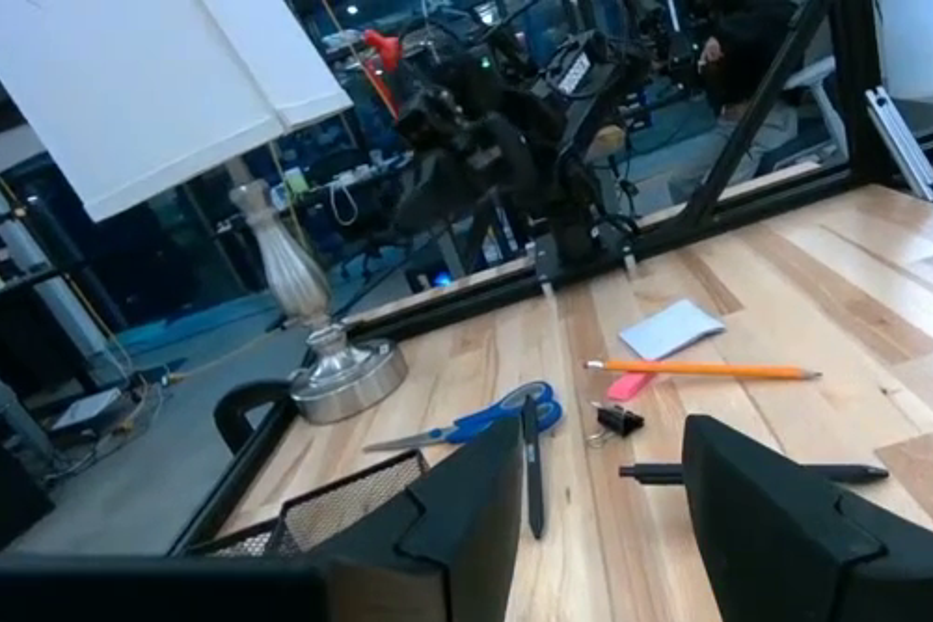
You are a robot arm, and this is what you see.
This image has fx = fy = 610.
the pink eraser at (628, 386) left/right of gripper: right
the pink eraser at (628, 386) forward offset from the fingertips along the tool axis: 353 mm
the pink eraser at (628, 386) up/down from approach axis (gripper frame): down: 146 mm
